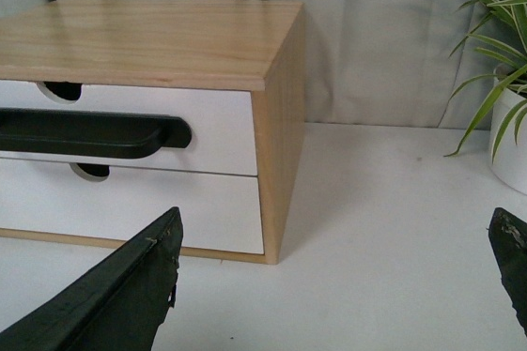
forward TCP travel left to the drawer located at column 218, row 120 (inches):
7.2
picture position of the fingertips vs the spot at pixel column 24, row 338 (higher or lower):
higher
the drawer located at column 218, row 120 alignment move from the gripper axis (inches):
left: 2.8 and down: 2.7
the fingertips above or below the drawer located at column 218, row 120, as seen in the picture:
below
